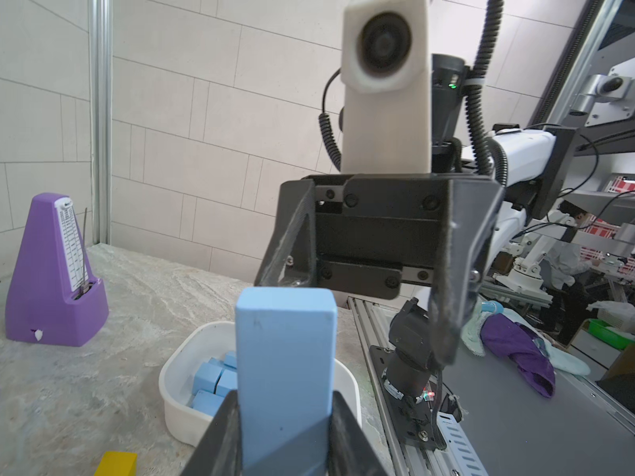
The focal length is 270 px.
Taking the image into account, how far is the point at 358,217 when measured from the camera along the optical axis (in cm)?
15.3

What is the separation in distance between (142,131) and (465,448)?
0.846 m

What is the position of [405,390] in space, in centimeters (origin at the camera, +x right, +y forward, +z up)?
(13.3, 42.4, -22.3)

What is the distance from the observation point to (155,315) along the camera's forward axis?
17.74 inches

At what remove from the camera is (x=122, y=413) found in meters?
0.286

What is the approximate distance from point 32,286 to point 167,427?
0.255 meters

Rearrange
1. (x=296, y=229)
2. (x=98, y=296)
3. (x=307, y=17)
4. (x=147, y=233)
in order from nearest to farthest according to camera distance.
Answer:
(x=296, y=229) < (x=98, y=296) < (x=307, y=17) < (x=147, y=233)

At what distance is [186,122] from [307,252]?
61.3 centimetres

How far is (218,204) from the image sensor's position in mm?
659

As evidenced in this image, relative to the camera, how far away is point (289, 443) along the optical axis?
8.0 centimetres

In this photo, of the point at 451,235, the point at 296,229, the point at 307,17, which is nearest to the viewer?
the point at 451,235

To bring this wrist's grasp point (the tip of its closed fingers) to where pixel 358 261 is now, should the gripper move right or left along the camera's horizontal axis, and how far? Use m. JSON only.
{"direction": "right", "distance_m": 0.034}

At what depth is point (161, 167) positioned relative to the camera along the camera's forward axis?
633mm

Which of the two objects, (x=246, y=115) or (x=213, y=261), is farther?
(x=213, y=261)

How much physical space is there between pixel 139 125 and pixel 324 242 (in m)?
0.672

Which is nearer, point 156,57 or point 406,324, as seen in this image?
point 406,324

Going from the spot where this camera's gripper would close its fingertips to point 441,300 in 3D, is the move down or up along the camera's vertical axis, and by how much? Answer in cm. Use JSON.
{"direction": "up", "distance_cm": 3.5}

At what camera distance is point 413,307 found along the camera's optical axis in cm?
43.2

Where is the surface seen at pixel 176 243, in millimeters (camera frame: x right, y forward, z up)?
(-383, 678, -15)

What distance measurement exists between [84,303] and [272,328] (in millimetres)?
429

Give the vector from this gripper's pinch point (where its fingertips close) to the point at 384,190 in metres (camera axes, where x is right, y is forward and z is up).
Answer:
(0.044, 0.046, 0.076)

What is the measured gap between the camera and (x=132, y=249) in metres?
0.675

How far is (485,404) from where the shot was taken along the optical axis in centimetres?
48.4

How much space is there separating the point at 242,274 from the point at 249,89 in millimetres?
426

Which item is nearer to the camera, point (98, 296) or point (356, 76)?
point (356, 76)

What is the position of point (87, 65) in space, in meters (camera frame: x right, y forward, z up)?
(-0.507, 0.547, 0.359)

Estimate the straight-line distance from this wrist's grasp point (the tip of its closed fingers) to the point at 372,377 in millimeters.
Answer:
426
